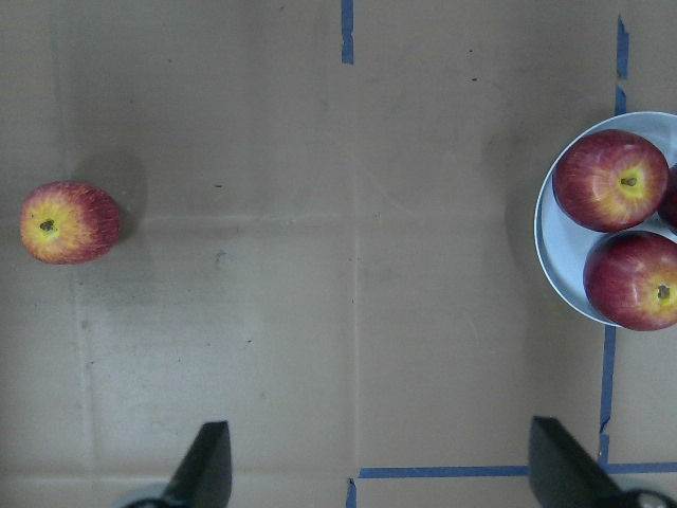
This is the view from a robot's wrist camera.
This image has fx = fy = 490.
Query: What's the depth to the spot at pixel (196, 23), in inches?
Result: 16.5in.
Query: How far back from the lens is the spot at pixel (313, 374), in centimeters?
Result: Estimated at 45.2cm.
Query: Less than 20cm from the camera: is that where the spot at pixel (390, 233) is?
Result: no
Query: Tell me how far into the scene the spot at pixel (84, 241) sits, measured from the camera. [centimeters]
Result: It's 38.2cm away.
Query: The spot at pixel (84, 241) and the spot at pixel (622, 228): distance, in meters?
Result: 0.417m
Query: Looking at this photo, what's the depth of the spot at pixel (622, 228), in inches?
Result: Around 14.8in.
